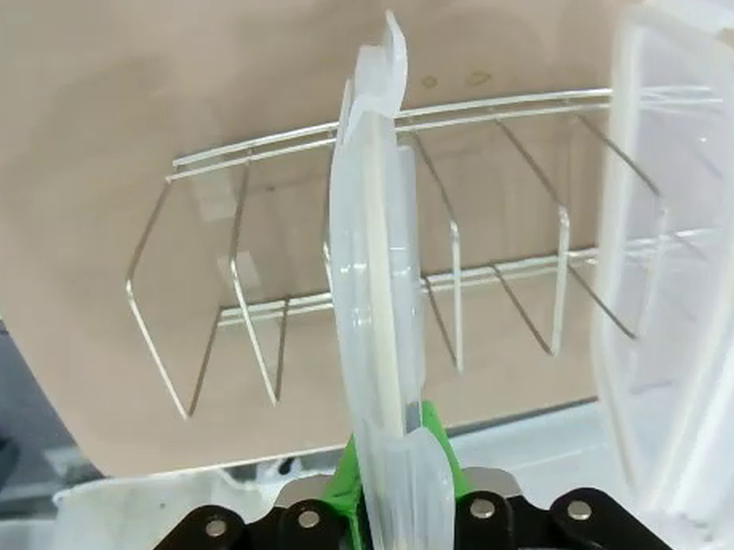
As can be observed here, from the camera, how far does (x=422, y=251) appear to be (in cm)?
29.9

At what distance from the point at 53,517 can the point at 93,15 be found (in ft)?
6.452

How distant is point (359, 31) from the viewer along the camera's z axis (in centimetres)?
24.4

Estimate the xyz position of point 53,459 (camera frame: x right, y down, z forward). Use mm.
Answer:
(-1065, 593, 1691)

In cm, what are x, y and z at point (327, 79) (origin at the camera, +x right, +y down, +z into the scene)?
(-1.9, -8.9, 25.4)

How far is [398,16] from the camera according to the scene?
241 mm

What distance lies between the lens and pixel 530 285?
31.6cm

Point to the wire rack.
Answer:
[512,240]

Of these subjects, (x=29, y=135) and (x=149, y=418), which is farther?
(x=149, y=418)

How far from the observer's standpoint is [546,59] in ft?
0.828

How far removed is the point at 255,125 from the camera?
263 mm

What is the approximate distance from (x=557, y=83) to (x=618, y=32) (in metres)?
0.041

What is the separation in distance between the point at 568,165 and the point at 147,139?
208 millimetres

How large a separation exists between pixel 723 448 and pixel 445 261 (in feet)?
0.573

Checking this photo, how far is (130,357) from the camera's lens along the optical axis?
12.74 inches

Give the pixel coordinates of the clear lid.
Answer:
(382,323)

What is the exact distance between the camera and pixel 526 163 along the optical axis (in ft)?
0.912

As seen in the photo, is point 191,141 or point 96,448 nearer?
point 191,141
